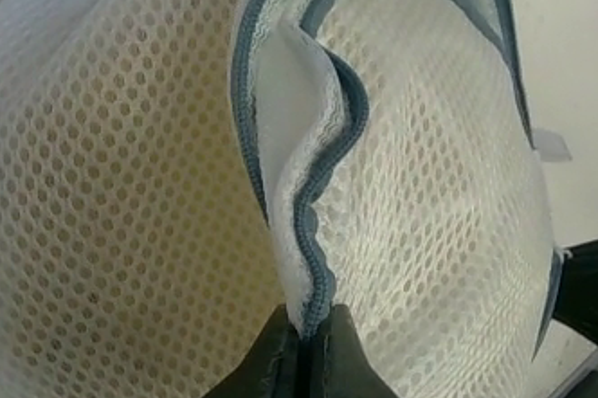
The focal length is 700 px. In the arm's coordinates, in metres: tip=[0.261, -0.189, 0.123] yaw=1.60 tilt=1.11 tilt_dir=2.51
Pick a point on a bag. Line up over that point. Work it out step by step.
Bag: at (238, 110)
Where the gripper would land: (44, 253)
Error right in the picture ≈ -0.020 m (as if seen from straight overhead; perspective puts the point's pixel right of the landing spot)
Error up in the picture ≈ 0.040 m
Picture right, in the arm's axes = (cos(yaw), sin(yaw)) = (cos(1.60), sin(1.60)) = (-0.029, 1.000)
Picture up, in the arm's axes = (-sin(yaw), cos(yaw)) = (-1.000, -0.029)
Move = error right · picture right + error up · picture up = -0.020 · (-0.029, 1.000) + 0.040 · (-1.000, -0.029) = (-0.039, -0.021) m
New position = tip + move = (0.261, -0.189) + (-0.039, -0.021) = (0.222, -0.210) m
Length of the move = √((-0.039)² + (-0.021)²) = 0.044 m
Lined up before the move (within 0.02 m)? 0.044 ≥ 0.02, so no
